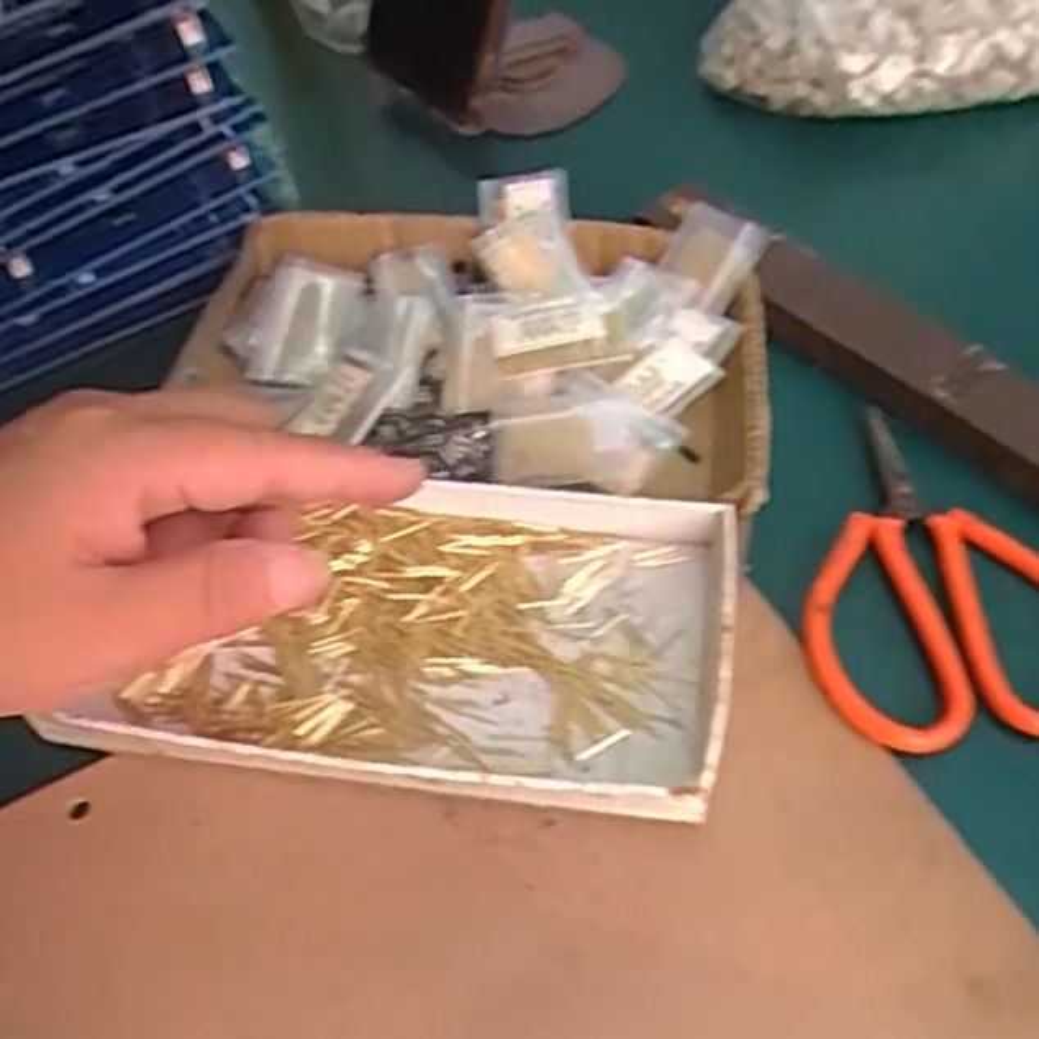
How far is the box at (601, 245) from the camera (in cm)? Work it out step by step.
Edge pixels: (200, 312), (771, 453)
Physical size ~ 20.0 cm
Size in the image = sqrt((771 - 200)**2 + (453 - 312)**2) = 588 px
Focal length ~ 1100 px
Distance from the camera = focal length * physical size / size in the image = 1100 * 20.0 / 588 = 37.4 cm
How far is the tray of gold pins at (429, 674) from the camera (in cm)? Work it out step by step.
Edge pixels: (31, 718), (706, 799)
Physical size ~ 19.3 cm
Size in the image = sqrt((706 - 31)**2 + (799 - 718)**2) = 680 px
Distance from the camera = focal length * physical size / size in the image = 1100 * 19.3 / 680 = 31.2 cm
